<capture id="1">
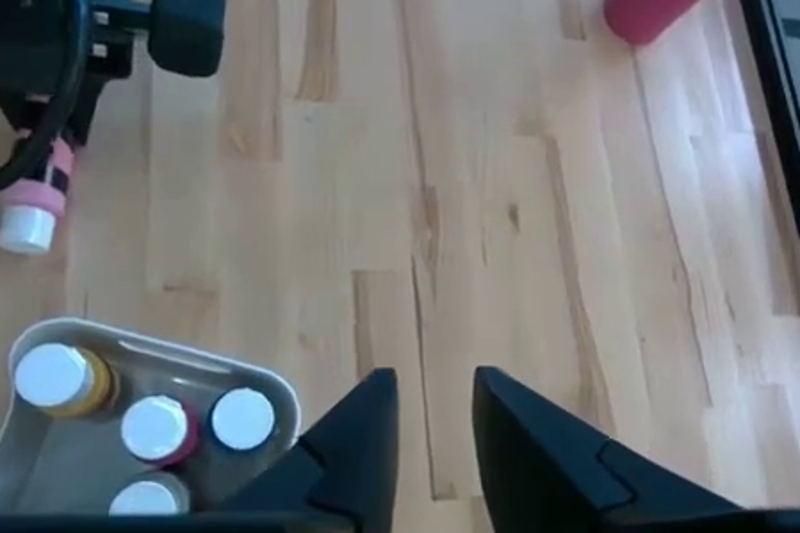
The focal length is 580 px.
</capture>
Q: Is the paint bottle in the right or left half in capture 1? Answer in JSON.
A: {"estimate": "left"}
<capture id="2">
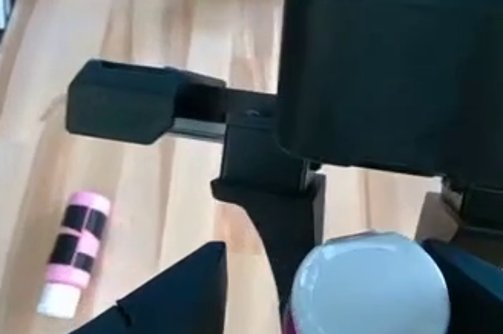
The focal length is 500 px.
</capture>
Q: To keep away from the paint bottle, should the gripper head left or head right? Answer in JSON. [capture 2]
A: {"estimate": "right"}
